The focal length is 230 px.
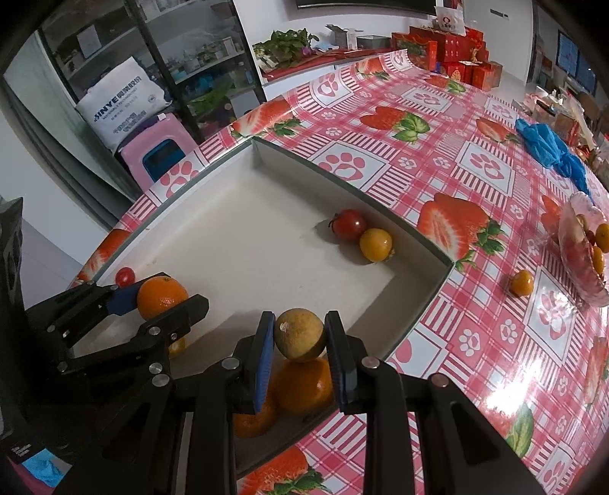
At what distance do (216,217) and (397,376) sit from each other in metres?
0.20

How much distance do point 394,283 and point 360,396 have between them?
0.335 feet

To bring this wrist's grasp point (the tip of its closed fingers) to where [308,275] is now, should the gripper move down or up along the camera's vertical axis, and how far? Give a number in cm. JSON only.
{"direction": "up", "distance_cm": 2.5}

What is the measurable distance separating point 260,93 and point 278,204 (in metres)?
1.36

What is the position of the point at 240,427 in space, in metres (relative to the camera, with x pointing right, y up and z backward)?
(-0.032, -0.091, -0.101)

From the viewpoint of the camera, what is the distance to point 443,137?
22.0 centimetres

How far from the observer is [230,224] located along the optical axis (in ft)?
0.67

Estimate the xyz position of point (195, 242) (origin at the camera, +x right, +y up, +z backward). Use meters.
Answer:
(-0.096, 0.017, -0.203)

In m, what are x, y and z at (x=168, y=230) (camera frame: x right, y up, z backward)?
(-0.129, 0.030, -0.206)

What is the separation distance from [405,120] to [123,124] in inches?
38.91

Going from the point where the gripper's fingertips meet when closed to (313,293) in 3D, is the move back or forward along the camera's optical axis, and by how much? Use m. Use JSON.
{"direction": "forward", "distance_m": 0.032}

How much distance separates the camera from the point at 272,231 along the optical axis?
191 mm

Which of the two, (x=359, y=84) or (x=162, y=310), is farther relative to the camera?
(x=359, y=84)

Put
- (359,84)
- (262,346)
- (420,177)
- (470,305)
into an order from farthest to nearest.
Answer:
1. (359,84)
2. (420,177)
3. (470,305)
4. (262,346)

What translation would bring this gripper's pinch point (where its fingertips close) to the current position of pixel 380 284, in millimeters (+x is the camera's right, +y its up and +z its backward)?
(56, 20, -25)

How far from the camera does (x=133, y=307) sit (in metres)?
0.14

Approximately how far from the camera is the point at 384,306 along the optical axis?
0.482 feet

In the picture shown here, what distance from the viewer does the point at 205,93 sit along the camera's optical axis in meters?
1.00

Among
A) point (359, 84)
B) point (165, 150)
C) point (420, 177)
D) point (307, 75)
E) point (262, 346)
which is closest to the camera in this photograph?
point (262, 346)

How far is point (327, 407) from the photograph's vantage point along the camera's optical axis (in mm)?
103

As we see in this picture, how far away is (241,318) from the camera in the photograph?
0.16m

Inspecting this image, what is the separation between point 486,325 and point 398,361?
2.94 inches

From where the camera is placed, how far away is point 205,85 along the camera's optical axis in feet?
3.16

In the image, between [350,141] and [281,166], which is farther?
[350,141]

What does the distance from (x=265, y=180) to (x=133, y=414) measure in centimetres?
21.8

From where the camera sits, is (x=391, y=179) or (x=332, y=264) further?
(x=391, y=179)

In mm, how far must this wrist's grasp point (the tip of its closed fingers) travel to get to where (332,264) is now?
57
